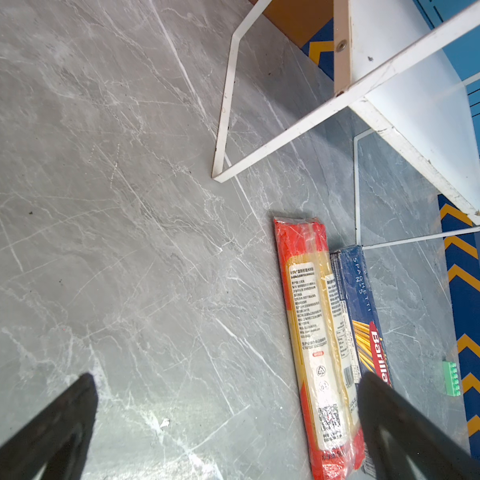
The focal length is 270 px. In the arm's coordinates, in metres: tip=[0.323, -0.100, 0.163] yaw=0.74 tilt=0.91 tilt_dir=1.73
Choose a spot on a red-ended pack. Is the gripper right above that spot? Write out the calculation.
Red-ended pack: at (319, 329)
Spot straight below the gripper: (114, 347)
Offset right in the image ≈ 0.216 m
Offset up in the image ≈ 0.006 m
Image right, in the arm's axes = (cos(yaw), sin(yaw)) = (cos(0.74), sin(0.74)) = (0.738, 0.674)
Image up, in the arm's axes = (-sin(yaw), cos(yaw)) = (-0.674, 0.738)
Move = offset right * image right + offset up * image up = 0.216 * (0.738, 0.674) + 0.006 * (-0.674, 0.738) = (0.155, 0.150) m
New position = tip + move = (0.323, -0.100) + (0.155, 0.150) = (0.478, 0.050) m
Distance to move = sqrt(0.155^2 + 0.150^2) = 0.216 m
Lined up (within 0.02 m)? 0.216 >= 0.02, so no
